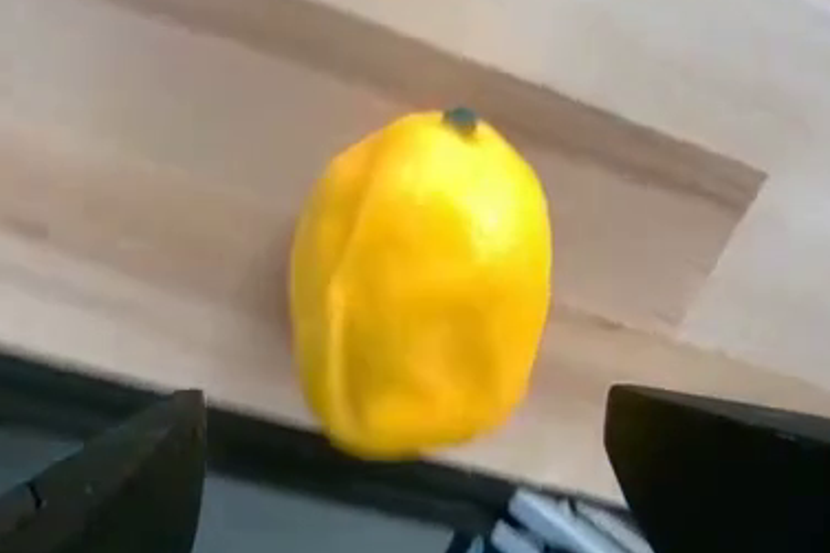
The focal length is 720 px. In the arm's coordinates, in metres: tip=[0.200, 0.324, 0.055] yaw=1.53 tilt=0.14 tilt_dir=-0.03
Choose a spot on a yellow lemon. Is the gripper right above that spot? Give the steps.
Yellow lemon: pixel (421, 283)
Where the gripper would land: (407, 375)
Gap right in the image ≈ 0.001 m
Gap up in the image ≈ 0.017 m
Image right, in the arm's axes = (cos(yaw), sin(yaw)) = (cos(1.53), sin(1.53)) = (0.041, 0.999)
Image up, in the arm's axes = (-sin(yaw), cos(yaw)) = (-0.999, 0.041)
Move = gap right × image right + gap up × image up = 0.001 × (0.041, 0.999) + 0.017 × (-0.999, 0.041) = (-0.017, 0.002) m
Target = tip + move = (0.200, 0.324) + (-0.017, 0.002) = (0.183, 0.326) m
Distance to move = √((-0.017)² + 0.002²) = 0.017 m
Lined up (within 0.02 m)? 0.017 < 0.02, so yes
